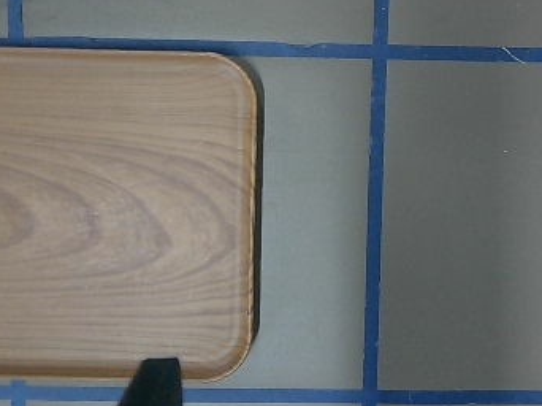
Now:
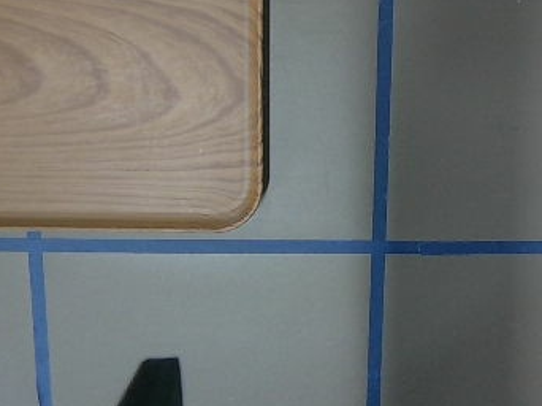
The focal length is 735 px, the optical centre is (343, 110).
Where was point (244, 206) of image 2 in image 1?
[233, 355]
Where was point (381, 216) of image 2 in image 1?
[371, 364]
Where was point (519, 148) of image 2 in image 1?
[508, 296]
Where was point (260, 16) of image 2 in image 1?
[253, 165]
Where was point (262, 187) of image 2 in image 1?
[251, 335]
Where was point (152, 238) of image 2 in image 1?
hidden
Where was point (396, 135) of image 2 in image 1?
[386, 282]
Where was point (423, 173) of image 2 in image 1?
[414, 321]
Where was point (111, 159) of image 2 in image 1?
[100, 305]
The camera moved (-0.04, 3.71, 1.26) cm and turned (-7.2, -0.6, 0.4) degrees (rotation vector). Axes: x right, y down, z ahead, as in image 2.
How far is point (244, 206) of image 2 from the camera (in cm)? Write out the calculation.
Same point in image 1: (233, 355)
Lens distortion: small
With the camera's turn undone = (233, 355) rotated by (7.2, 0.6, -0.4) degrees = (246, 256)
Shift in y = 256 − 206 = 50 px
Pixels from centre = 256 − 110 = 146 px
Depth = (focal length × move down − pixels from centre × move ahead) / shift = (735 × 3.71 − 146 × 1.26) / 50 = (2726.85 − 183.96) / 50 = 2542.89 / 50 = 50.9 cm
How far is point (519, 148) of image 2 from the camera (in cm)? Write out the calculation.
Same point in image 1: (508, 296)
Lens distortion: small
With the camera's turn undone = (508, 296) rotated by (7.2, 0.6, -0.4) degrees = (513, 199)
Shift in y = 199 − 148 = 51 px
Pixels from centre = 199 − 110 = 89 px
Depth = (focal length × move down − pixels from centre × move ahead) / shift = (735 × 3.71 − 89 × 1.26) / 51 = (2726.85 − 112.14) / 51 = 2614.71 / 51 = 51.3 cm
